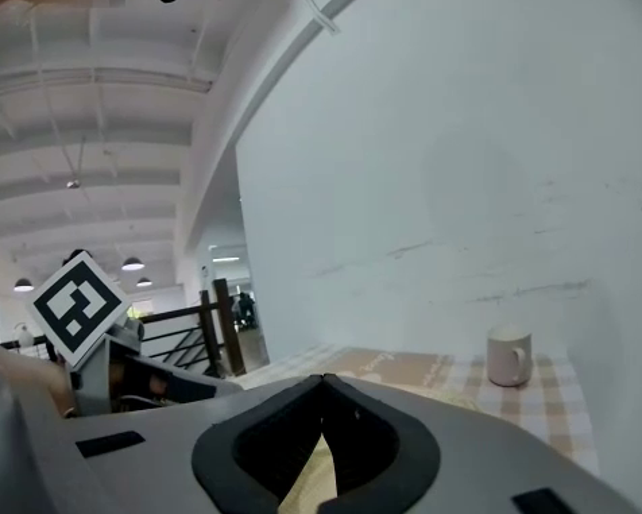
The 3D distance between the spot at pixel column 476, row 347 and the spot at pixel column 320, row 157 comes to 0.776 m.
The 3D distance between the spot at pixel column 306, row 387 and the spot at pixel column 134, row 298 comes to 6.253 m.
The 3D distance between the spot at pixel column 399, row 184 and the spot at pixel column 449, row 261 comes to 0.238 m.
